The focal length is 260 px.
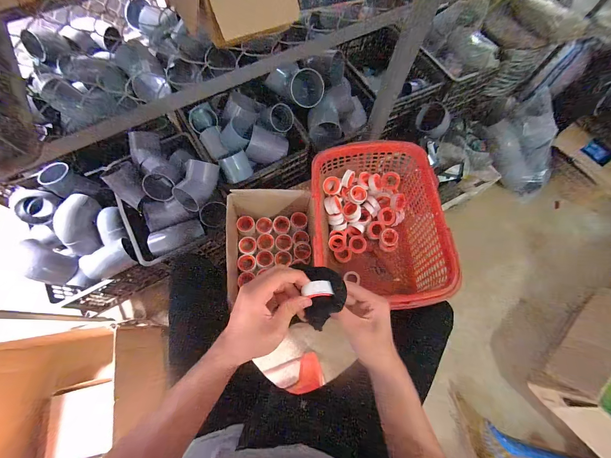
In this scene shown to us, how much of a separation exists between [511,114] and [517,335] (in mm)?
969

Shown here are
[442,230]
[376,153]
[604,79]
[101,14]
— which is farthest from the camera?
[604,79]

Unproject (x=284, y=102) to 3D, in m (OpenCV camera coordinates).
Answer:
(-0.075, -0.460, 0.938)

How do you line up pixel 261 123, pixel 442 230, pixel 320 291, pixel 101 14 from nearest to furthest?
pixel 320 291
pixel 442 230
pixel 261 123
pixel 101 14

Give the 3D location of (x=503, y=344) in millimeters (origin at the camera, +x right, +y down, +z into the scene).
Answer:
(831, 485, 1080)

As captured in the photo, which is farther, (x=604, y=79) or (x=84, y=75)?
(x=604, y=79)

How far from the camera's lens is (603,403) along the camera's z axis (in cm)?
84.2

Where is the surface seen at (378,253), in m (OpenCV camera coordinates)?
(0.241, 0.082, 0.851)

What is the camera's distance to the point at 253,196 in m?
0.784

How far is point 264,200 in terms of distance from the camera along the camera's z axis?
80.4cm

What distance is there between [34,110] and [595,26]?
233.4cm

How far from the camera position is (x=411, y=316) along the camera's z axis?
0.661 m

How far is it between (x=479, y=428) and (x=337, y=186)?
103.3 cm

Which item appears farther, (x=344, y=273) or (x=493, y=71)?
(x=493, y=71)

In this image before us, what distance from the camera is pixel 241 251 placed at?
0.796 meters

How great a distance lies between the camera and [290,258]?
805 millimetres

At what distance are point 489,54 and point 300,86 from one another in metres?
0.878

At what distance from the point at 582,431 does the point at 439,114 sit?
127.2 cm

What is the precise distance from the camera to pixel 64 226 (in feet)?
2.669

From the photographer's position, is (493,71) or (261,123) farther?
(493,71)

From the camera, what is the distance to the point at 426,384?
0.588 m

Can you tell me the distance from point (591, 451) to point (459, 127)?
1.275 m

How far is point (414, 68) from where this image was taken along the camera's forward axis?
112.3cm
